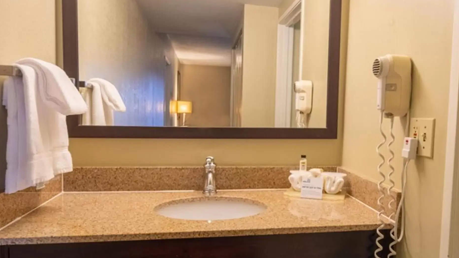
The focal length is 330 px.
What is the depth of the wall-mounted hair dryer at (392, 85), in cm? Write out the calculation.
Opposite edges: (391, 54), (391, 116)
True size ≈ 19.6 cm
Size in pixels = 116 − 54 = 62 px
Distance from the camera = focal length × true size ÷ size in pixels = 330 × 19.6 ÷ 62 = 104.3 cm
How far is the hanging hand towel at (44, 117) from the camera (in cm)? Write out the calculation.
Opposite edges: (37, 59), (39, 187)
True size ≈ 36.4 cm
Size in pixels = √((39 − 37)² + (187 − 59)²) = 128 px
Distance from the camera = focal length × true size ÷ size in pixels = 330 × 36.4 ÷ 128 = 93.8 cm
